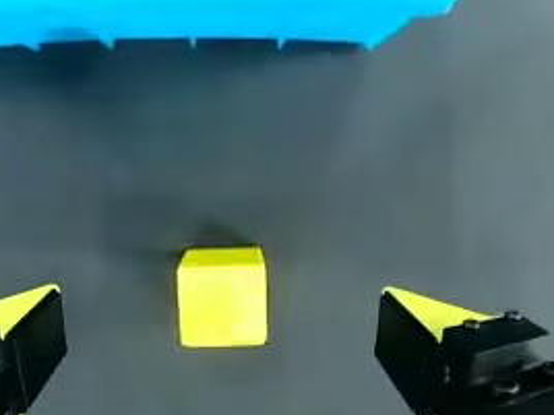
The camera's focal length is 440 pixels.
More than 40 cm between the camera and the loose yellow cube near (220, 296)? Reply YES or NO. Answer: NO
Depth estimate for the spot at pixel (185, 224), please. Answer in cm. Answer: 17.4
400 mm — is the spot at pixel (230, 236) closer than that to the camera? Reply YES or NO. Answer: YES
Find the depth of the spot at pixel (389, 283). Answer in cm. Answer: 18.6
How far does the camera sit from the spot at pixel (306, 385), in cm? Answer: 18.8
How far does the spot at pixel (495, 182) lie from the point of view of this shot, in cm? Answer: 18.6
